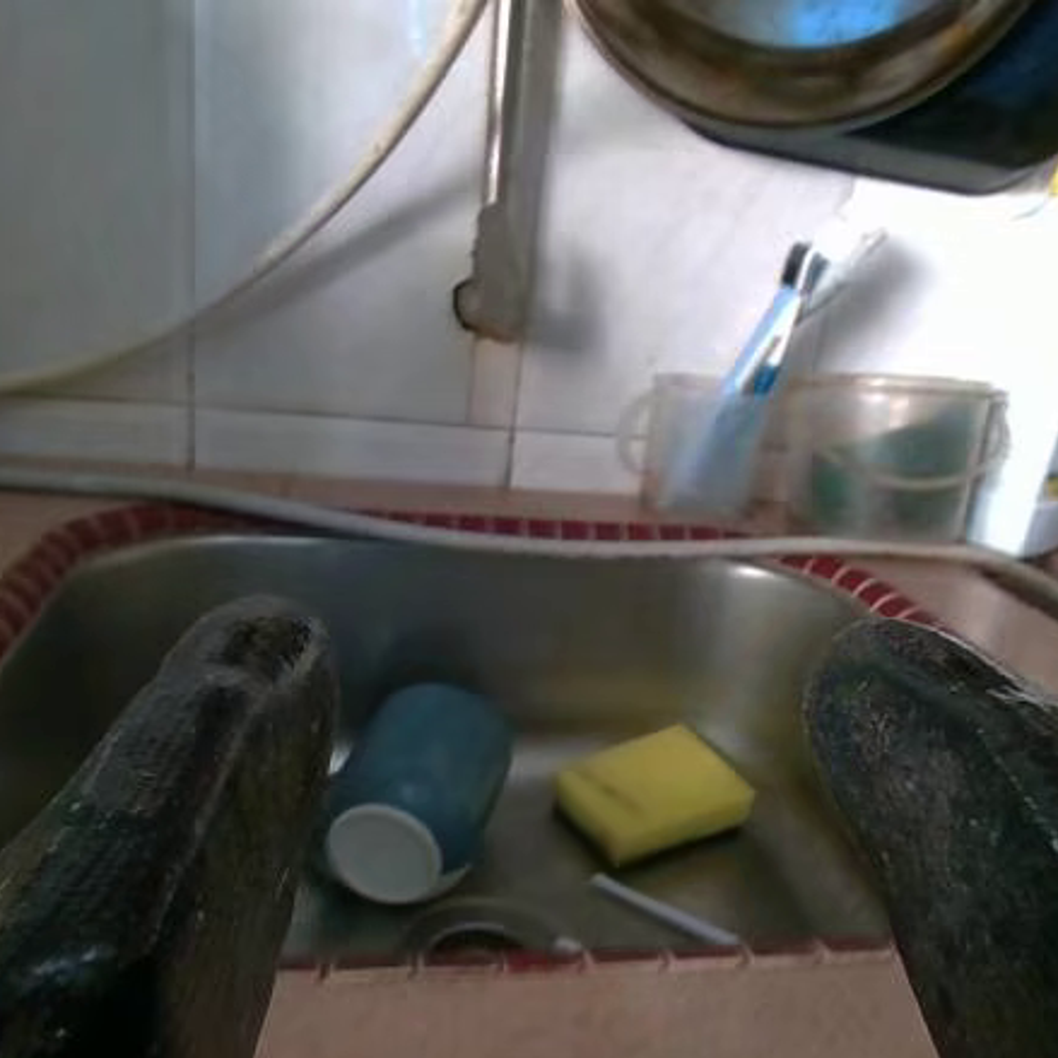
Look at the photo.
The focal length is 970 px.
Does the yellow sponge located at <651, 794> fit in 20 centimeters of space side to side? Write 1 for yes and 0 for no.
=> 1
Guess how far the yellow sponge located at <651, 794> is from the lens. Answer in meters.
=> About 0.520 meters
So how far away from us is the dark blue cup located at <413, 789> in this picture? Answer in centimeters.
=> About 43.8 centimeters
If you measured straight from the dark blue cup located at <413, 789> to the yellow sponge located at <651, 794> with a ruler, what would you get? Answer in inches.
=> About 5.8 inches
